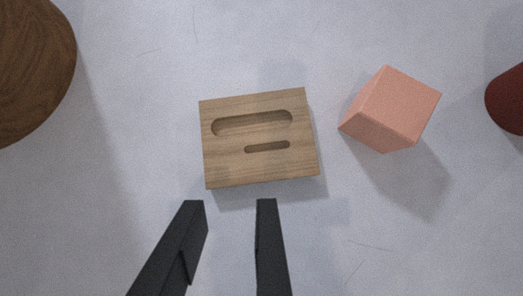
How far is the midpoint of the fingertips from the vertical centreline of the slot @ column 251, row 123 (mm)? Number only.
62
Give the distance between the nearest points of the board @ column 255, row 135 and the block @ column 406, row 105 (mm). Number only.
23
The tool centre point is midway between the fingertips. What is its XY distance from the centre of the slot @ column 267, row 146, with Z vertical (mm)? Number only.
46
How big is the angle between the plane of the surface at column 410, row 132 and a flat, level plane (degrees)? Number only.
0
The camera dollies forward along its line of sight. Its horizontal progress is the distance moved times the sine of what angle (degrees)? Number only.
10
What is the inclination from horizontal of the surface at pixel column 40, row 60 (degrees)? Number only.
87
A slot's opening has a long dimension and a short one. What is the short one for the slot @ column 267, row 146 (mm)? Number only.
6
